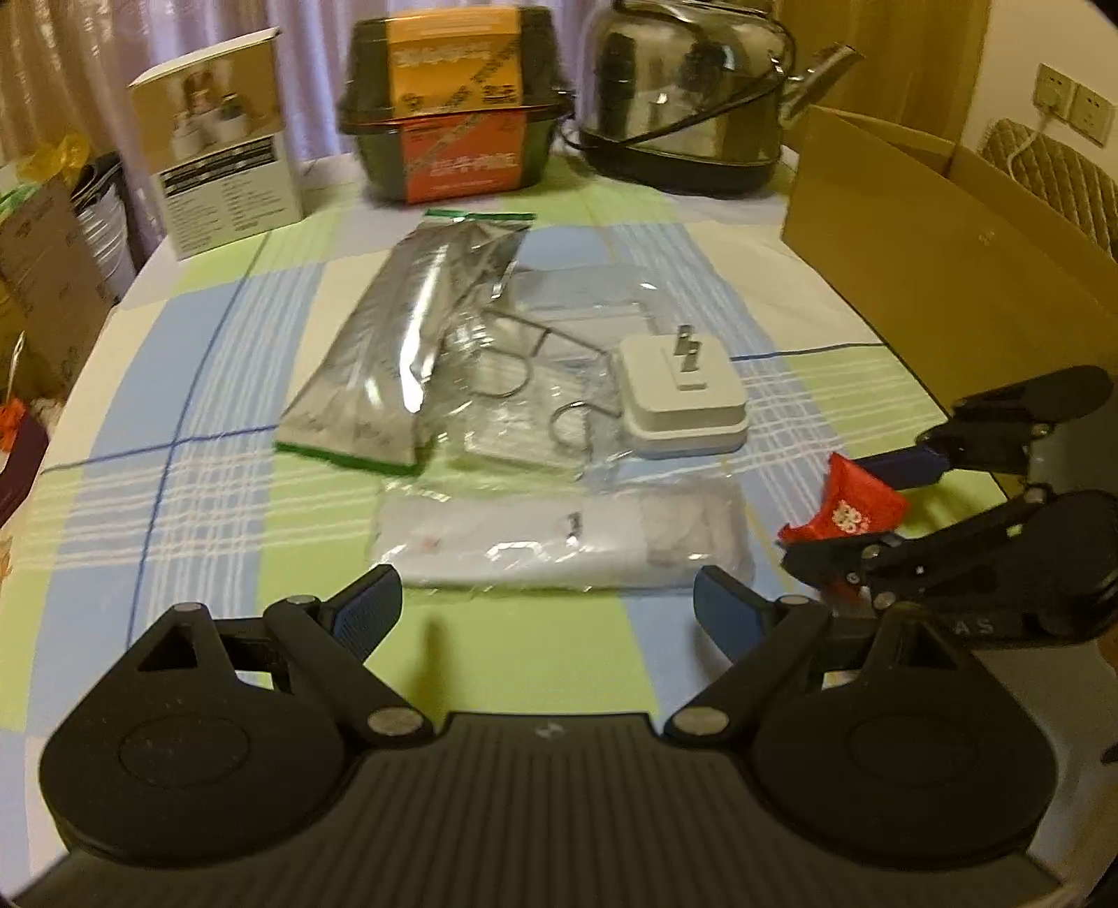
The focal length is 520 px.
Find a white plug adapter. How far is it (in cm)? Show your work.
Location: (681, 385)
Edge pixels: (677, 333), (687, 454)
Size in the image = √((687 − 677)² + (454 − 333)²) = 121 px
Real size ≈ 5.8 cm
Depth = focal length × real size ÷ size in the image = 520 × 5.8 ÷ 121 = 24.9 cm
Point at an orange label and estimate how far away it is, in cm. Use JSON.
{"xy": [455, 58], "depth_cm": 31.6}
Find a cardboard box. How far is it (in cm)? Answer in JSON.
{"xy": [207, 108], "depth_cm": 28.8}
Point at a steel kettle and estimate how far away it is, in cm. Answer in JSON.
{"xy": [689, 89], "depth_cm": 37.6}
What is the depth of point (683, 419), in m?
0.23
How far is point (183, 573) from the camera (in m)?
0.19
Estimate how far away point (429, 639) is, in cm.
18.3
